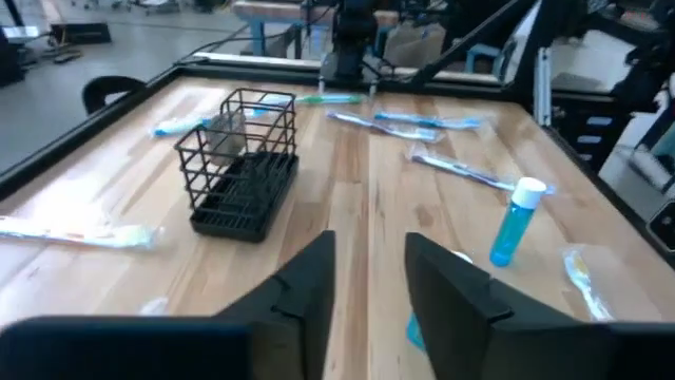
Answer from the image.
Point (42, 277) or point (620, 32), which one's closer? Reply in plain English.
Looking at point (620, 32) and point (42, 277), the camera sits closer to point (42, 277).
How far does the camera sit from point (172, 137)? Reply in plain English.
Measured from the camera, point (172, 137) is 51.0 cm away.
How far off is point (42, 277) from point (194, 304)? Reply in plain English.
Measured point to point, point (194, 304) and point (42, 277) are 14.1 cm apart.
When you look at this photo, can you tell me which of the two, point (23, 70) or point (560, 233), is positioned farther away from the camera that took it? Reply in plain English.
From the camera's viewpoint, the farther of point (23, 70) and point (560, 233) is point (23, 70).
Which is the far one, point (117, 113) or point (194, 304)? Reply in plain English.
Measured from the camera, the farther of point (117, 113) and point (194, 304) is point (117, 113).
Please give distance of point (117, 113) from point (560, 233). Reply in plain English.
The 3D distance between point (117, 113) and point (560, 233) comes to 65.0 cm.
